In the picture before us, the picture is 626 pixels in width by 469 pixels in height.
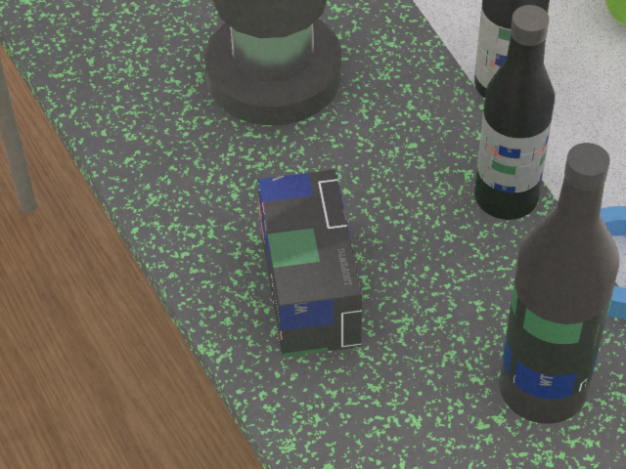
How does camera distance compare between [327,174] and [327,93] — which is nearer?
[327,174]

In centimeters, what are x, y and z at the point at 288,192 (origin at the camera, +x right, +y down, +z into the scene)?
(-2.2, -3.6, 136.7)

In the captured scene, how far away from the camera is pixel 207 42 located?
1.545m

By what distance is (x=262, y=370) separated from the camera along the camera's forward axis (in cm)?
135.1

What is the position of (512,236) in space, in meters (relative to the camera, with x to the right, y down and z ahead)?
(0.182, 0.002, 1.434)

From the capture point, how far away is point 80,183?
2657 millimetres

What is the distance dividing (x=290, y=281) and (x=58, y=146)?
1473 mm

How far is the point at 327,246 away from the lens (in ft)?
4.367

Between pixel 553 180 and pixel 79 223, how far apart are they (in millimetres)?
1287

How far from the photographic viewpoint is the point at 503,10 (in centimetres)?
143.6

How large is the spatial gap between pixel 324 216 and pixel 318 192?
0.026m

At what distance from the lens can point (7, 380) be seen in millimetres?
2421

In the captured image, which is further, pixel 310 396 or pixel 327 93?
pixel 327 93

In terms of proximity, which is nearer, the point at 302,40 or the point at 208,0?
the point at 302,40

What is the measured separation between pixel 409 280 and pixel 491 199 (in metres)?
0.109

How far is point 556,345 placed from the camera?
4.004ft

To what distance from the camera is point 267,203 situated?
4.462 feet
